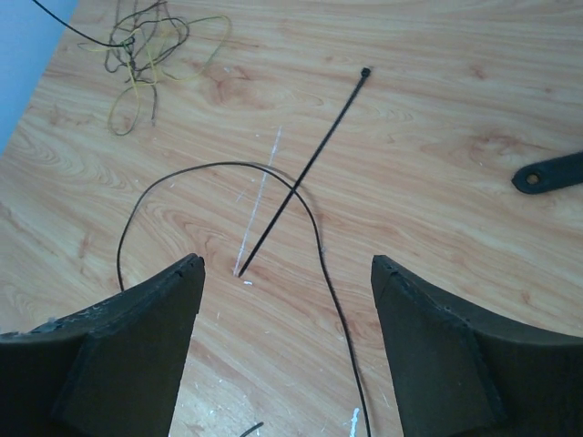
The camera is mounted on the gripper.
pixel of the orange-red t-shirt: Orange-red t-shirt not found
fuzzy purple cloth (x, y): Not in this picture
